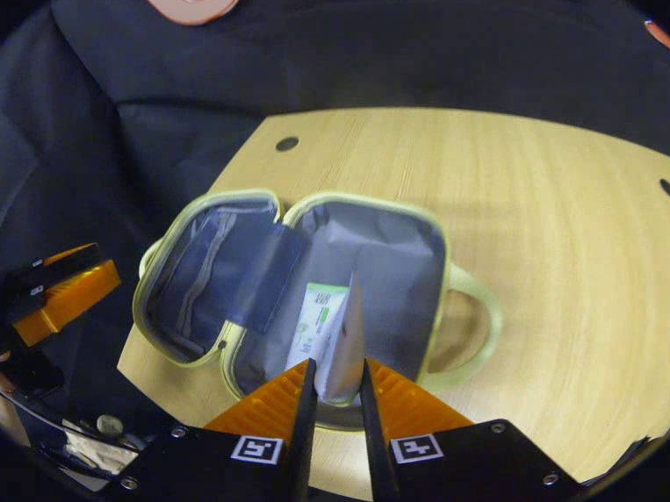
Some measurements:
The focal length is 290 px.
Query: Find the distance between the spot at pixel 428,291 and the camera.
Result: around 0.32 m
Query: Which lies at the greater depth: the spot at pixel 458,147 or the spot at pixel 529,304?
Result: the spot at pixel 458,147
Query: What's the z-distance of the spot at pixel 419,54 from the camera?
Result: around 0.37 m
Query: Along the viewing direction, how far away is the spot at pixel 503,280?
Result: around 0.32 m
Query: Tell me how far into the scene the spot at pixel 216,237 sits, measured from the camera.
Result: around 0.45 m
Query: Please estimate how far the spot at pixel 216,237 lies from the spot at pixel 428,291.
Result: around 0.34 m
